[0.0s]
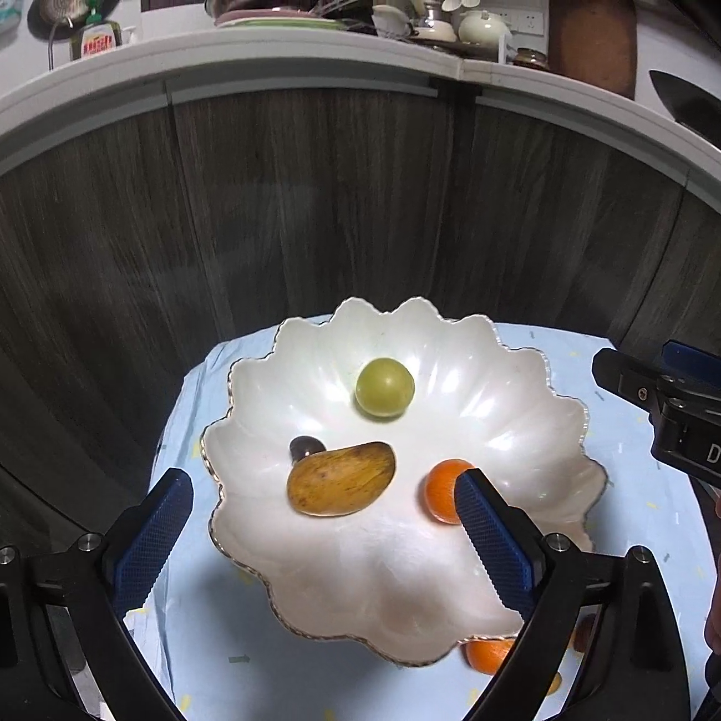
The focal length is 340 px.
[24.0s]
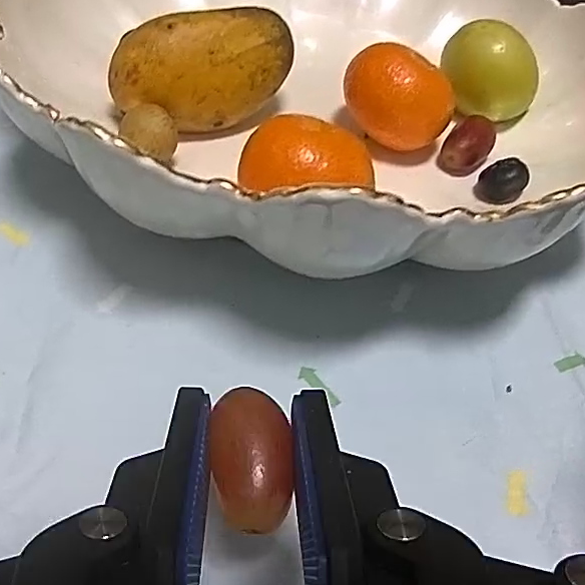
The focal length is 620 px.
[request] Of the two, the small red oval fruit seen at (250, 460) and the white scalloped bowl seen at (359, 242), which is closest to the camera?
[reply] small red oval fruit
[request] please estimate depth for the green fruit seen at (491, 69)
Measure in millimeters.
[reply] 248
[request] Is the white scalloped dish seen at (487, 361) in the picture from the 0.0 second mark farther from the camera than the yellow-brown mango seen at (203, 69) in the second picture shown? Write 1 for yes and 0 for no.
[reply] 1
